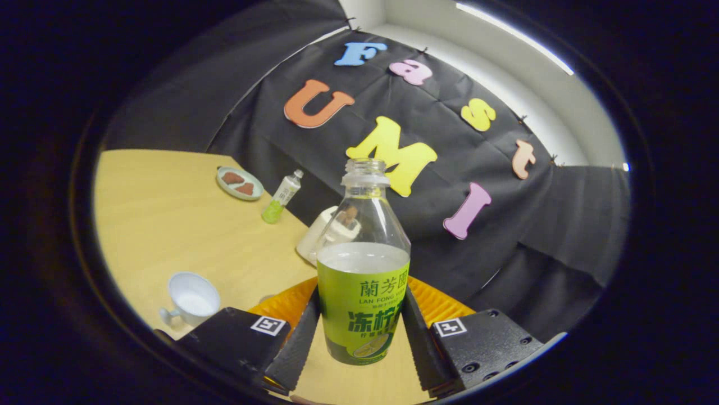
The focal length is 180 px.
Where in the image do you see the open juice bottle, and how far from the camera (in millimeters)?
(362, 280), 88 millimeters

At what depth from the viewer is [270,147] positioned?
29.12 inches

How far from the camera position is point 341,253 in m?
0.096

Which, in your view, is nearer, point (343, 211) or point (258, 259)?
point (343, 211)

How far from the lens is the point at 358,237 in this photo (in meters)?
0.099

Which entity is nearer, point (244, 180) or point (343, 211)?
point (343, 211)

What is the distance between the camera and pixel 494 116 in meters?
0.728

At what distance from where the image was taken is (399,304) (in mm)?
99

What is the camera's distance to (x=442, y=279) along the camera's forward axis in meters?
0.820

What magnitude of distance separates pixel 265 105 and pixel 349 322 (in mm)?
1048

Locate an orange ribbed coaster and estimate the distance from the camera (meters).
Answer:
(281,307), 0.083 meters

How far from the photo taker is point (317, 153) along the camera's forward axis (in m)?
0.764

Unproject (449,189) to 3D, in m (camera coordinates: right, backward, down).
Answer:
(0.403, -0.790, -0.089)

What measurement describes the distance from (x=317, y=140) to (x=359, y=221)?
771 mm

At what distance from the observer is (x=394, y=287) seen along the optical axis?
9.3 cm

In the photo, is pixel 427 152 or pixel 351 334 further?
pixel 427 152

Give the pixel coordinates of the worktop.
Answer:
(168, 225)

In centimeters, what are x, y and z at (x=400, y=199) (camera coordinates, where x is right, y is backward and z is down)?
(16.2, -80.1, -3.5)

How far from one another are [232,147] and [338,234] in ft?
3.291

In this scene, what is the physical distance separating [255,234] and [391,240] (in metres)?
0.513

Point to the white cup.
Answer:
(194, 298)
